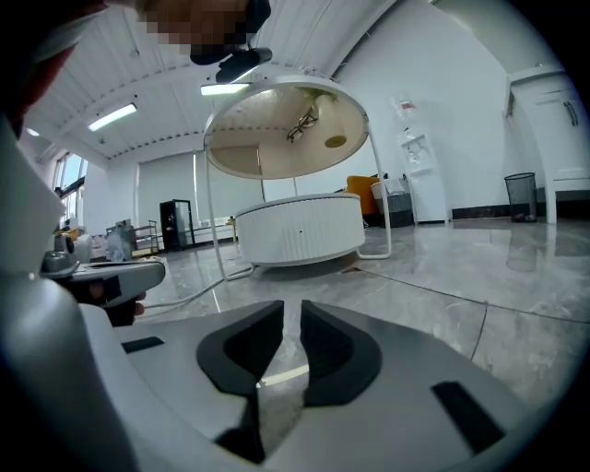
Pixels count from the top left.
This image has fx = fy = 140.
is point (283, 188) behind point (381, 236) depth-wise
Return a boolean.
true
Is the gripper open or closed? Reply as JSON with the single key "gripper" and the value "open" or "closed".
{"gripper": "open"}
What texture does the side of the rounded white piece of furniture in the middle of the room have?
Vertical ridges
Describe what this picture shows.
A fisheye view past a gripper's black jaws shows a bright room with a shiny grey tiled floor, a rounded white piece of furniture beneath a large mirror in a white frame, and white cabinets and a dark wastebasket to the right.
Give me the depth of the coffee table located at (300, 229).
approx. 12.3 in
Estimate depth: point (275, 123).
approx. 14.3 in
